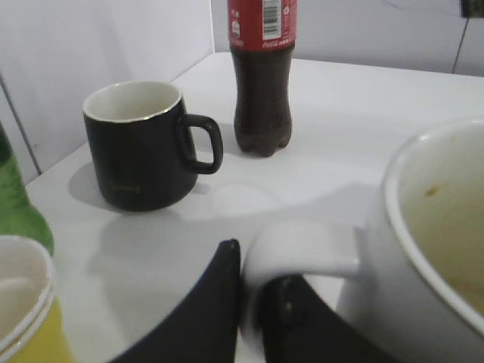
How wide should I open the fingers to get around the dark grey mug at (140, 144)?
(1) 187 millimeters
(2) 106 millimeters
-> (2)
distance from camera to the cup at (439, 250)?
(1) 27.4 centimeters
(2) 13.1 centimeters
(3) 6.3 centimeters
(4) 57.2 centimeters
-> (2)
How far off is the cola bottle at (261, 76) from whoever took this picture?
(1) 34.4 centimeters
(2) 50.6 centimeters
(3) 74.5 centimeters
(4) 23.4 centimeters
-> (1)
